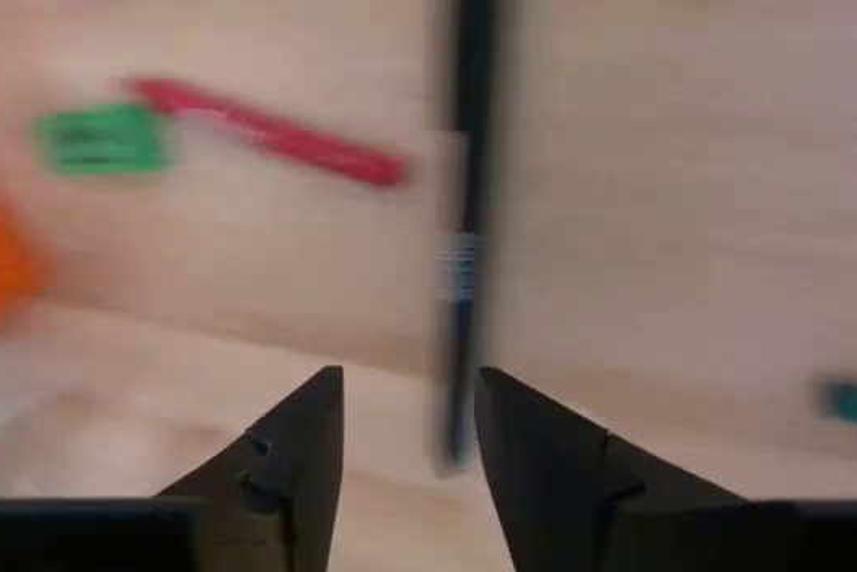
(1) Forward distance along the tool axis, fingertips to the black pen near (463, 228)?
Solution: 36 millimeters
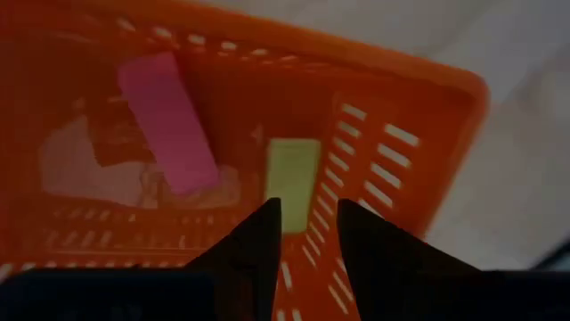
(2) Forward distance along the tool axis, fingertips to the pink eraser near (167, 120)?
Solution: 11 millimeters
